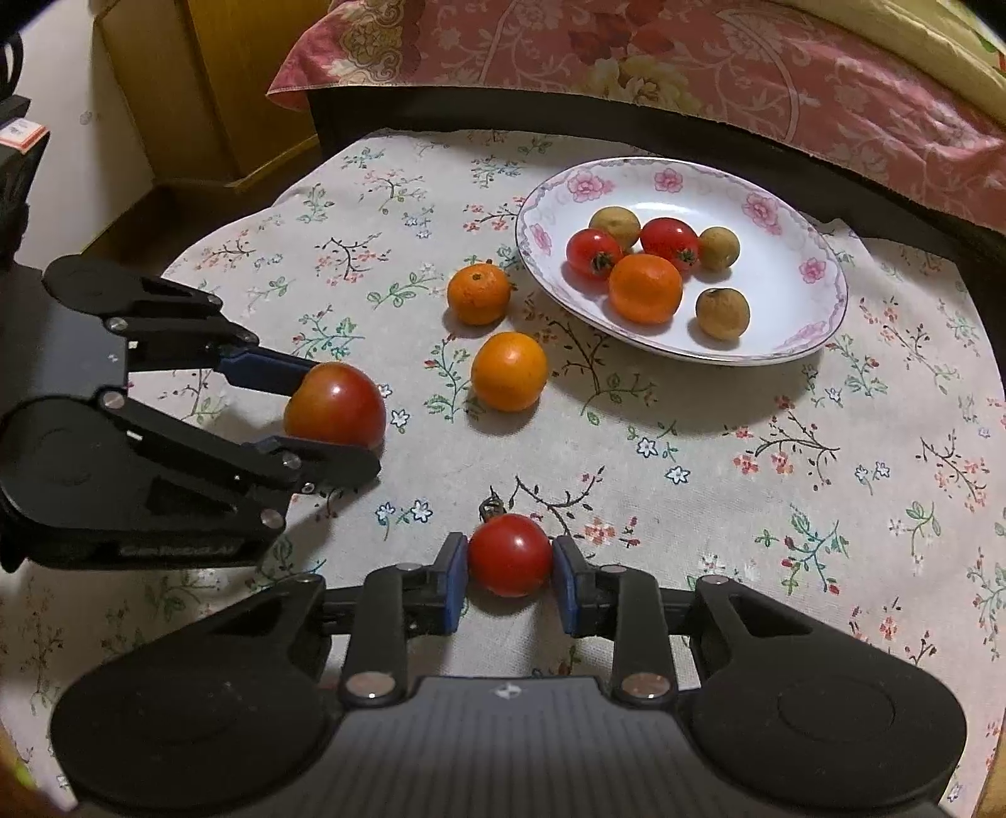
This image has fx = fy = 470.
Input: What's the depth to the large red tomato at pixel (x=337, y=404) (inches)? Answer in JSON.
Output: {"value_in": 6.7}
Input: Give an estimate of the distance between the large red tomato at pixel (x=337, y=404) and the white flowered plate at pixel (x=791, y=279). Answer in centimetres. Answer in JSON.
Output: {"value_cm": 24.8}
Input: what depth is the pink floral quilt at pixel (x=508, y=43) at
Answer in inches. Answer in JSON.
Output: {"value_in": 11.1}
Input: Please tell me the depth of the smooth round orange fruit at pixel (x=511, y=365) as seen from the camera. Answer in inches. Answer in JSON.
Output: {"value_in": 7.4}
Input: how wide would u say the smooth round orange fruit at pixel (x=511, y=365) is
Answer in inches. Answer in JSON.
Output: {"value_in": 1.2}
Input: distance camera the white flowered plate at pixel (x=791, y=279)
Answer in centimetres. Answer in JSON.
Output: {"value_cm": 22.3}
